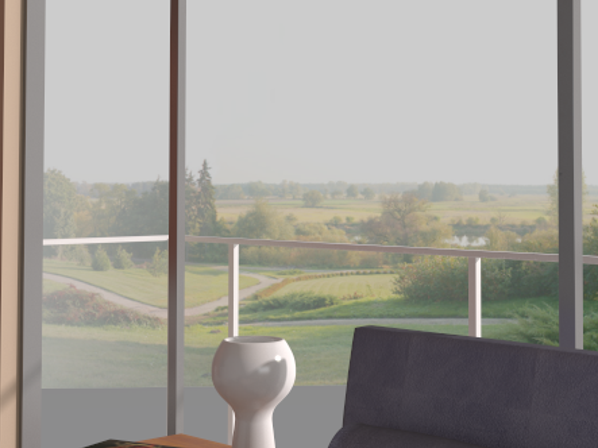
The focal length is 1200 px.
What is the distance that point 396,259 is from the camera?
72.7 feet

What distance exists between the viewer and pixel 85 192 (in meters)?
21.8

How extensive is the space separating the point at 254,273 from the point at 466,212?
13.4 ft

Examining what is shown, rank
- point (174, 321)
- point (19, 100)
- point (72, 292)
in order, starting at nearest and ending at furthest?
point (174, 321) < point (19, 100) < point (72, 292)

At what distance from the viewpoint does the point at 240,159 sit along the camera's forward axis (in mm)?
21912

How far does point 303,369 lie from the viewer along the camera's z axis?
2211cm

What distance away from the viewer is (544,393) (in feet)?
8.58

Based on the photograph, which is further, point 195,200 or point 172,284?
point 195,200

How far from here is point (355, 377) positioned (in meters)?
3.03

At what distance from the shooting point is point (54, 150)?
854 inches

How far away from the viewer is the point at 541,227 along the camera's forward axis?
2229 centimetres

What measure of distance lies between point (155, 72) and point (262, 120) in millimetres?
2138

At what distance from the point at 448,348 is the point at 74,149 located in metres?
19.5

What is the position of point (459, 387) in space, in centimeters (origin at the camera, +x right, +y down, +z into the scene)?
(37, 38, 278)

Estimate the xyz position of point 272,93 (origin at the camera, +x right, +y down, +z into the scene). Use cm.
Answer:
(-50, -240, 2191)

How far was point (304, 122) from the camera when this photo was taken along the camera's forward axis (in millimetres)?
21967

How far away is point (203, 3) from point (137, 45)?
1432 mm

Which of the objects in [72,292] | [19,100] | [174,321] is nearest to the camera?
[174,321]

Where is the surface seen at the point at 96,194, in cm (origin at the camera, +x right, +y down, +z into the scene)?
(-367, -53, 2178)

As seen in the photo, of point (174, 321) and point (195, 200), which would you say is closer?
point (174, 321)

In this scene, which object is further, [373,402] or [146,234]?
[146,234]

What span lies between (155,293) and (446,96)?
6445mm

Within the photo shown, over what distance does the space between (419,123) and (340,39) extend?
2.12 m
